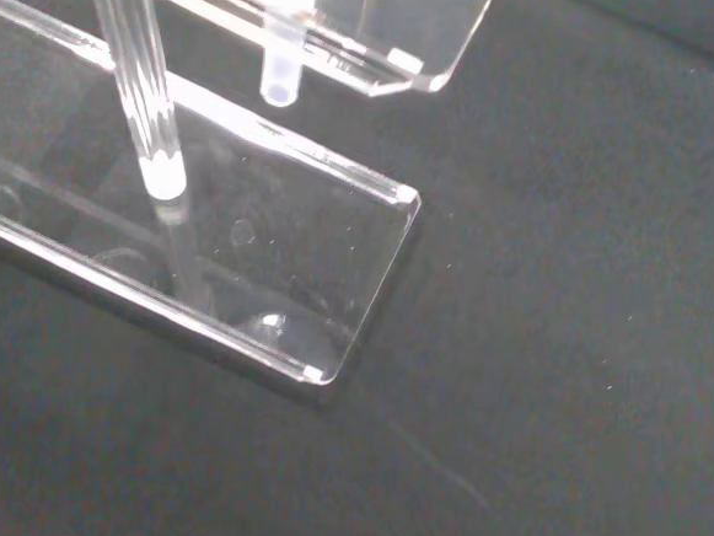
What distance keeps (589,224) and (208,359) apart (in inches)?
7.07

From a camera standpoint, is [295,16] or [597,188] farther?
[597,188]

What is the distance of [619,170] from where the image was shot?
355 millimetres

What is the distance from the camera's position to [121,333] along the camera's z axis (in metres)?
0.295

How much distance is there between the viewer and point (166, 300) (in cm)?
30.1

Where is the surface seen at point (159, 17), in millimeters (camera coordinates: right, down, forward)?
(-92, -117, 354)

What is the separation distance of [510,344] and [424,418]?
5.0cm

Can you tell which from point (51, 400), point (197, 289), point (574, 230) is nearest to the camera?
point (51, 400)

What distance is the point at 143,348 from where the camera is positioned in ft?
0.962

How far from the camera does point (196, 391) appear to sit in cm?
29.0

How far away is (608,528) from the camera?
0.955ft

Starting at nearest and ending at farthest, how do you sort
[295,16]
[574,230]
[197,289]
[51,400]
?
[295,16] < [51,400] < [197,289] < [574,230]

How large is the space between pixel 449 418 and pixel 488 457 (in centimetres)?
2.1

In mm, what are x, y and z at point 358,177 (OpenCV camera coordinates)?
(1, -40, 334)

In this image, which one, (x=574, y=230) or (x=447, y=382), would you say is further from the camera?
(x=574, y=230)

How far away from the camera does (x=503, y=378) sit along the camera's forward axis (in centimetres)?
30.8

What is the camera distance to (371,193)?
0.332 metres

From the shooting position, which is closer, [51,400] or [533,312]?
[51,400]

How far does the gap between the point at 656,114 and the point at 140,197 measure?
249 mm

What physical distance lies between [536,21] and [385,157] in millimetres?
117

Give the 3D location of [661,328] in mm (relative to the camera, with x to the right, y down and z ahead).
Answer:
(133, 27, 327)

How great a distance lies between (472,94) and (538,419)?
15.8 centimetres

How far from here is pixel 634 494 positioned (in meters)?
0.297
